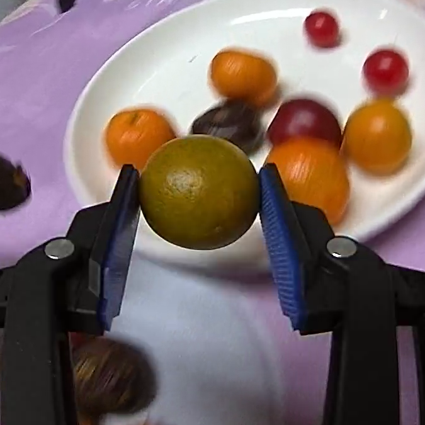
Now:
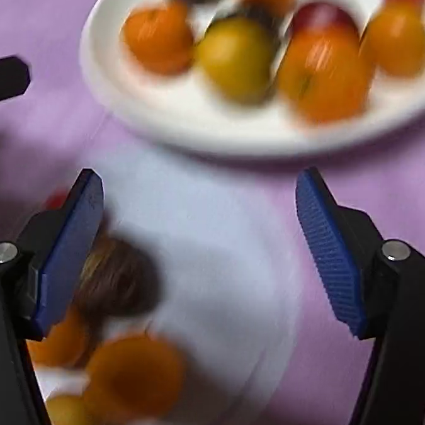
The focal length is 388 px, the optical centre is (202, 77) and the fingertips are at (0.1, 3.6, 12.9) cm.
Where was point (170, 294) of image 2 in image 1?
[165, 394]
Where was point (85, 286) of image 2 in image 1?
[86, 385]
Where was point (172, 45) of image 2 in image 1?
[155, 151]
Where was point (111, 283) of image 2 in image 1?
[109, 384]
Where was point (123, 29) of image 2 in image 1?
[106, 131]
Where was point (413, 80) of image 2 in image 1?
[396, 174]
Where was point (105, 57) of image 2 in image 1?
[87, 163]
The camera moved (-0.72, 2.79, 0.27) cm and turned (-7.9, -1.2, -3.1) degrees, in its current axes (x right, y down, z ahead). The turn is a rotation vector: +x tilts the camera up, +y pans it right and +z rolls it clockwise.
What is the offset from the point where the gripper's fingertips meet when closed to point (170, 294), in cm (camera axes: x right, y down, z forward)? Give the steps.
Match in image 1: (165, 394)
Lens distortion: too large to triangulate
Depth by eye ≈ 14.5 cm
Right of the camera ≈ -1.3 cm
Down from the camera ≈ 9.2 cm
Offset = (right, down, depth) − fingertips = (-1.3, 9.2, 14.5) − (0.1, 3.6, 12.9) = (-1.4, 5.6, 1.6) cm
Between the fingers? no
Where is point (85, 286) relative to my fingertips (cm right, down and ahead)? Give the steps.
Match in image 1: (86, 385)
Lens distortion: too large to triangulate
Depth by eye ≈ 13.6 cm
Right of the camera ≈ -4.8 cm
Down from the camera ≈ 8.5 cm
Offset = (right, down, depth) − fingertips = (-4.8, 8.5, 13.6) − (0.1, 3.6, 12.9) = (-4.9, 4.9, 0.7) cm
Between the fingers? no
